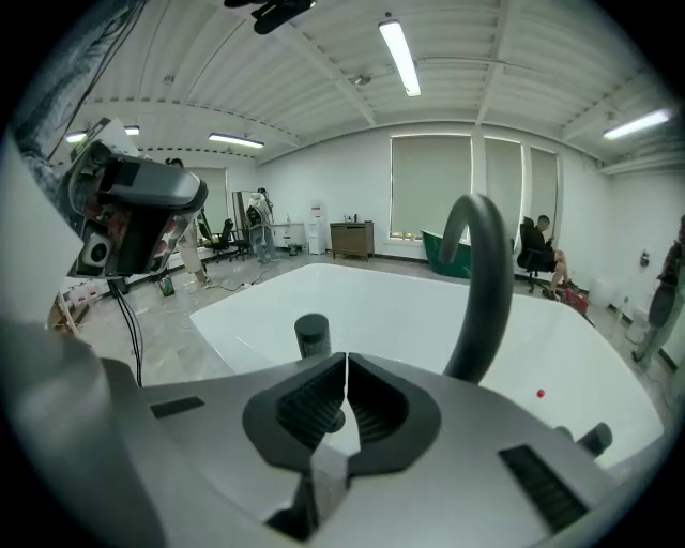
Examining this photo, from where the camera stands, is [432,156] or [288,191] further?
[288,191]

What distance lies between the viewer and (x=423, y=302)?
2.506 feet

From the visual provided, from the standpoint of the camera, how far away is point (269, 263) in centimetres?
328.3

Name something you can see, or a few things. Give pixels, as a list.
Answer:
- spout (482, 289)

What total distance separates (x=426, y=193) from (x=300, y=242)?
3331mm

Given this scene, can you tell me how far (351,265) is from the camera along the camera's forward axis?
3.062 metres

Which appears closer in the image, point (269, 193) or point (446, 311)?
point (446, 311)

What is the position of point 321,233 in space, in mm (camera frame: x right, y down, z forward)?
(-604, -985, 4008)

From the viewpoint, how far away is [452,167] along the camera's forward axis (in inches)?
97.63

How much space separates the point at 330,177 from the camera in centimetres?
354.7

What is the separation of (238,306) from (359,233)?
285.5 centimetres

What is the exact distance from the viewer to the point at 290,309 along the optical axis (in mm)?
687

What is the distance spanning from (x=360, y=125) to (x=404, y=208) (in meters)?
1.961

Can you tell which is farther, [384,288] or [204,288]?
[204,288]

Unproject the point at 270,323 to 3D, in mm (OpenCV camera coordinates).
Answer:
(-287, 196, 569)

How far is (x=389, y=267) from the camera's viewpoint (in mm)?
3007

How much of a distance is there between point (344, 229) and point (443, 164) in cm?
243.4

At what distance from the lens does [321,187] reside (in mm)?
3725
